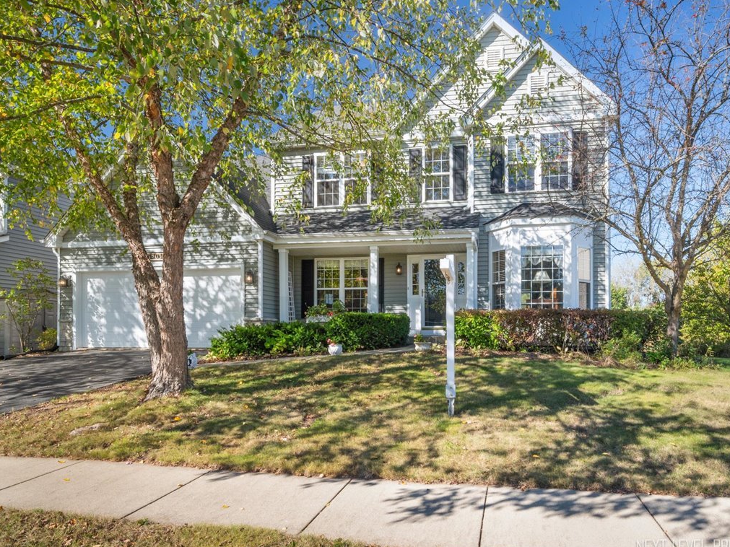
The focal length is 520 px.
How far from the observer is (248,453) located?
5.72 metres

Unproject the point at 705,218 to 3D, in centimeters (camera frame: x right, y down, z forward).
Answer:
(614, -100, 940)

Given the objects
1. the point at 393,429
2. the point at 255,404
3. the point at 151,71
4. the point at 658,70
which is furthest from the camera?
the point at 658,70

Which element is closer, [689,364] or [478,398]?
[478,398]

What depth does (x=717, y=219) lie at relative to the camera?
31.8 feet

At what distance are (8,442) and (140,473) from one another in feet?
7.79

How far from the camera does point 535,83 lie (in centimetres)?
1417

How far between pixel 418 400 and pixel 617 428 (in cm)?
253

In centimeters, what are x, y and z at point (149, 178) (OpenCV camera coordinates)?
(-407, -179, 976)

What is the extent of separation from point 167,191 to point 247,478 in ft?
14.6

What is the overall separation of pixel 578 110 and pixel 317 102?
19.5 ft

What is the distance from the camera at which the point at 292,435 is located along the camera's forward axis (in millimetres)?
6227

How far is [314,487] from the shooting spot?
485 centimetres

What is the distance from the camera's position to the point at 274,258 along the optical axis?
14408 mm

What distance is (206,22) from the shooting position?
15.9 feet

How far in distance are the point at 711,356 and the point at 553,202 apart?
4.65 meters

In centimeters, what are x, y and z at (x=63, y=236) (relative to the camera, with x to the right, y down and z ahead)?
(-843, -104, 1440)

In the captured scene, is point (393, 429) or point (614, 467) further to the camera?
point (393, 429)

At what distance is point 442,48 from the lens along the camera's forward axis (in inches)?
323

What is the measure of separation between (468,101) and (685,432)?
5.60 m

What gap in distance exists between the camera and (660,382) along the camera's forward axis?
796 centimetres

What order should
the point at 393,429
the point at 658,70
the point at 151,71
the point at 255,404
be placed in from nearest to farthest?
the point at 151,71, the point at 393,429, the point at 255,404, the point at 658,70

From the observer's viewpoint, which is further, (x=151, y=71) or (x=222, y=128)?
(x=222, y=128)
